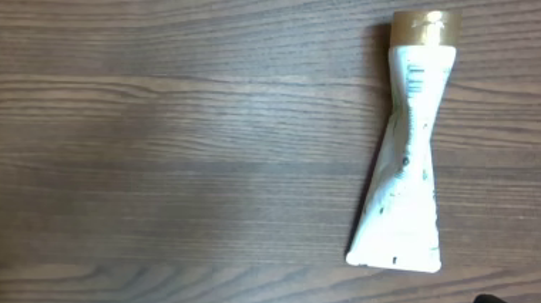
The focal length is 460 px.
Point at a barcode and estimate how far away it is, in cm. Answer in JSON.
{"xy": [416, 71], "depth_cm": 33.7}
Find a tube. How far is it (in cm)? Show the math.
Position in the image: (397, 241)
Edges: (393, 267), (417, 12)
Span in pixels = sqrt((417 - 393)^2 + (267 - 12)^2) = 256 px
Real span: about 20.3 cm
Depth = focal length * real span / span in pixels = 460 * 20.3 / 256 = 36.5 cm
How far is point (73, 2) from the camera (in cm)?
38.5
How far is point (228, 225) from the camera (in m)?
0.400
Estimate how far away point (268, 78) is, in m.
0.391
